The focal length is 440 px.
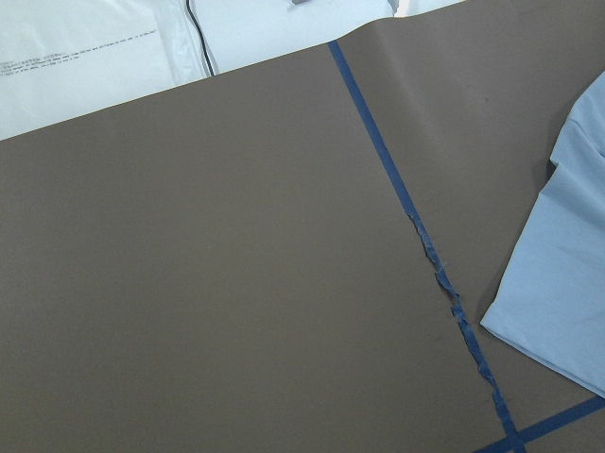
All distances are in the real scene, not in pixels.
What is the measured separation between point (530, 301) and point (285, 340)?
0.701 ft

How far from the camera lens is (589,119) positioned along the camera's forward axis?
42.9 centimetres

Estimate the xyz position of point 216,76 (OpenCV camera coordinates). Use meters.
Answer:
(-0.086, -0.151, 0.436)

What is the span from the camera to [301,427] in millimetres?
348

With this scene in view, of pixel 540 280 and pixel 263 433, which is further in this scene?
pixel 540 280

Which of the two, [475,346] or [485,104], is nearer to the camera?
[475,346]

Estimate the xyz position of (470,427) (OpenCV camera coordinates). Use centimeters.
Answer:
(13.3, 15.9, 35.0)

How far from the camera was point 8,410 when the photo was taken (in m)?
0.346

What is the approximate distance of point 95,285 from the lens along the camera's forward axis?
0.375 m

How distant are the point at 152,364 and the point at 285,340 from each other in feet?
0.361

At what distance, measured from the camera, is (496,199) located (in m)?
0.407

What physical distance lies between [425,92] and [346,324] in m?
0.242

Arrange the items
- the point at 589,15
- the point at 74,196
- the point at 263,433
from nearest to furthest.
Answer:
the point at 263,433 → the point at 74,196 → the point at 589,15

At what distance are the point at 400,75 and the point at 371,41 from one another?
47 millimetres

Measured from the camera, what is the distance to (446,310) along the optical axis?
0.376m

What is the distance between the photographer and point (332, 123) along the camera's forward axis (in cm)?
42.5

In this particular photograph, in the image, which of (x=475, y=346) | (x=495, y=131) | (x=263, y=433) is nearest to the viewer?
(x=263, y=433)

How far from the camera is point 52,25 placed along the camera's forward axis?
0.570 metres

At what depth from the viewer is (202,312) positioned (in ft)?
1.218

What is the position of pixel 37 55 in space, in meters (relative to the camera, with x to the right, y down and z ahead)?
(-0.338, -0.222, 0.557)

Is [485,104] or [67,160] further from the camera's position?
[485,104]

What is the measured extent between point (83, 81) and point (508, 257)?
1.726 ft
